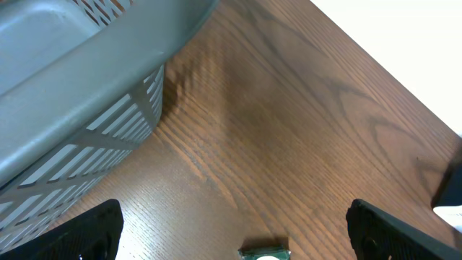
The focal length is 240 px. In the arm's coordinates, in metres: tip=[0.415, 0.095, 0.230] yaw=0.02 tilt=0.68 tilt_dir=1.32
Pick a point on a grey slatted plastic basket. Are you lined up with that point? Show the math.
Grey slatted plastic basket: at (82, 67)
Going straight down, the gripper lands at: (195, 187)
Offset right in the image ≈ -0.055 m
Offset up in the image ≈ 0.051 m
Image right, in the arm's axes = (cos(yaw), sin(yaw)) = (cos(0.02), sin(0.02)) = (1.000, 0.020)
Image up, in the arm's axes = (-sin(yaw), cos(yaw)) = (-0.020, 1.000)
Move = offset right * image right + offset up * image up = -0.055 * (1.000, 0.020) + 0.051 * (-0.020, 1.000) = (-0.056, 0.050) m
Goal = tip + move = (0.415, 0.095) + (-0.056, 0.050) = (0.359, 0.145) m
Distance to move = sqrt((-0.056)^2 + 0.050^2) = 0.075 m
Lined up (within 0.02 m)? 0.075 >= 0.02, so no
